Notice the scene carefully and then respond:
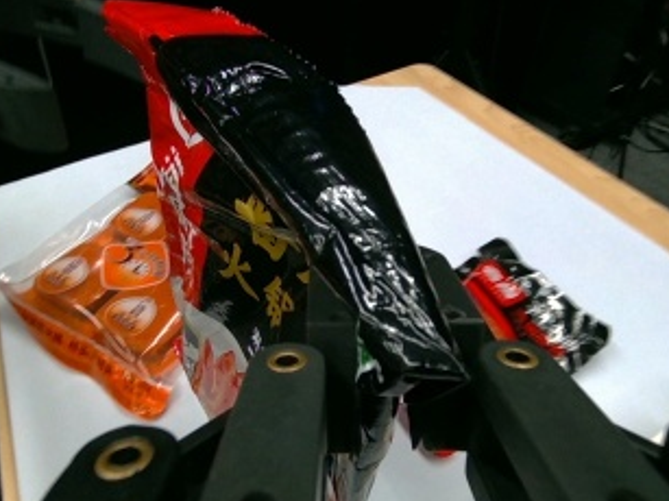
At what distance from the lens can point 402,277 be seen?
0.080 meters

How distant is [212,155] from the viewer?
0.405ft

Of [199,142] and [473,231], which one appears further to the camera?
[473,231]

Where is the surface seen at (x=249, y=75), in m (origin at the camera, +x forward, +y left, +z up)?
(0.096, 0.017, 0.036)

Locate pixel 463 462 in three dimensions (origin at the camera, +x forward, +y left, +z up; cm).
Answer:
(28.8, -7.9, -13.0)

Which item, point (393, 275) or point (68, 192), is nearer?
point (393, 275)

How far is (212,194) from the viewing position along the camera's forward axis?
0.135m

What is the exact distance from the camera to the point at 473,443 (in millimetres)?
78

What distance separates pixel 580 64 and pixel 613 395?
1.451 m

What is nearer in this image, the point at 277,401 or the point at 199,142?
the point at 277,401

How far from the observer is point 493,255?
381 mm

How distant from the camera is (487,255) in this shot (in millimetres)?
382

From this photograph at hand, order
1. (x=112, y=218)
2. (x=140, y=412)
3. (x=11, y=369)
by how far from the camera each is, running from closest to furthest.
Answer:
1. (x=140, y=412)
2. (x=11, y=369)
3. (x=112, y=218)

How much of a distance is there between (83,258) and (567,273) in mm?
392

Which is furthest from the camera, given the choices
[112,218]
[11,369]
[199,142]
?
[112,218]

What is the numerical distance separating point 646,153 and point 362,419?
1.901m

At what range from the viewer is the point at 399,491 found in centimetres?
27.8

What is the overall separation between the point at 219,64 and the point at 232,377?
11.4 cm

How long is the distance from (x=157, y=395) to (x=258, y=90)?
0.272 meters

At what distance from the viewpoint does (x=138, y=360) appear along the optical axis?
32.1 centimetres

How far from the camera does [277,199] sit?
0.087 meters

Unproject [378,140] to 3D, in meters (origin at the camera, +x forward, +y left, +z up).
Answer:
(0.528, -0.049, 0.123)
